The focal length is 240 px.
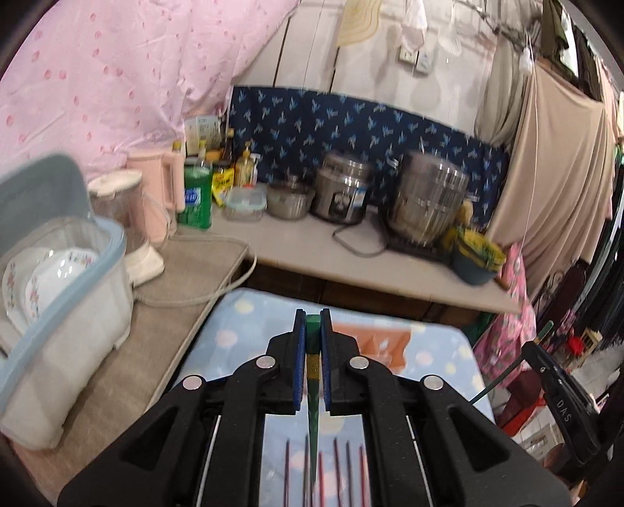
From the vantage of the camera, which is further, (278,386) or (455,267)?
(455,267)

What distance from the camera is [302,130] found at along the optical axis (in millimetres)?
1029

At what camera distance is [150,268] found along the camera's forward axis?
45.1 cm

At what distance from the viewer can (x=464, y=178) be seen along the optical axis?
0.699 metres

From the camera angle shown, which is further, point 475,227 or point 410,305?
point 475,227

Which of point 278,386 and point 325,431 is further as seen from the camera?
point 325,431

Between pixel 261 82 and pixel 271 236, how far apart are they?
33.81 inches

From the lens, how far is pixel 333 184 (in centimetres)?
86.1

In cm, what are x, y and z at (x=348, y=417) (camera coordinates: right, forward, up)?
(6.4, 35.4, -29.5)

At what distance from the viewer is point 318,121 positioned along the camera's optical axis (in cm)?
99.0

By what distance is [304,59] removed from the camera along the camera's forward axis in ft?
2.991

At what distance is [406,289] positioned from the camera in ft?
2.230

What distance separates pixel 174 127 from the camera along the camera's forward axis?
2.297ft

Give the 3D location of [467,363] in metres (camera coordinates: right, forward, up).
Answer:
(0.408, 0.486, -0.290)

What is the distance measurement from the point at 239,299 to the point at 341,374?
53.4 cm

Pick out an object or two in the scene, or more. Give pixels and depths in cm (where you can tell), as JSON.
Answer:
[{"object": "blender", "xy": [129, 222], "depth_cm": 48.2}, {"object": "pink kettle", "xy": [156, 195], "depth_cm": 50.5}, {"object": "lidded plastic dish box", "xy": [78, 344]}, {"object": "green chopstick", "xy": [313, 374], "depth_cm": 11.6}]

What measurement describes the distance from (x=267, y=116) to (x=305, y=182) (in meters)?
0.388

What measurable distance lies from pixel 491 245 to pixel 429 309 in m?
0.390
